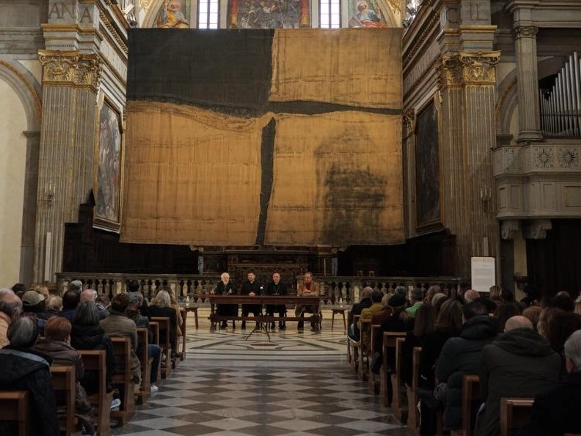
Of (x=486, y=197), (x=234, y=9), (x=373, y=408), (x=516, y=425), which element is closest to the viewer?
(x=516, y=425)

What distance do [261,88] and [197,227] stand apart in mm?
4356

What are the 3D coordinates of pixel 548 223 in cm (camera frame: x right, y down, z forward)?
(537, 11, 1364)

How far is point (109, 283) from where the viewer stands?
14758mm

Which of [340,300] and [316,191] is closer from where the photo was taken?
[340,300]

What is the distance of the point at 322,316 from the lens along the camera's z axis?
1620cm

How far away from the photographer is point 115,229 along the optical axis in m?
18.1

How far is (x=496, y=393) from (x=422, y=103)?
609 inches

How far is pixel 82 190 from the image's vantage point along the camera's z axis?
50.6ft

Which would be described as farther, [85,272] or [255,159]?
[255,159]

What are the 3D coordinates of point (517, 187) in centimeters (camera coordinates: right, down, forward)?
(483, -64, 1398)

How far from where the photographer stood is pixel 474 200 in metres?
14.7

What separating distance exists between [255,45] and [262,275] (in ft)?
21.6

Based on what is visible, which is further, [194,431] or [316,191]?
[316,191]

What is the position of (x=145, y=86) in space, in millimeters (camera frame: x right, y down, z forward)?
(-4126, -3752, 18322)

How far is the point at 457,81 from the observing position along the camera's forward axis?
50.3 ft

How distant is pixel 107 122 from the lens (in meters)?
17.6

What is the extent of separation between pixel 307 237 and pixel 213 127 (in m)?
4.10

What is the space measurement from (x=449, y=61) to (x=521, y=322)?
40.9 ft

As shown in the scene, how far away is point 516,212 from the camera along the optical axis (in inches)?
547

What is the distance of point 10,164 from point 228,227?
5976 millimetres

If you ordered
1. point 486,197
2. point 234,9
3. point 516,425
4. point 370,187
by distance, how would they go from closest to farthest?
point 516,425
point 486,197
point 370,187
point 234,9

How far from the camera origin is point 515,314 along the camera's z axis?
4900 mm
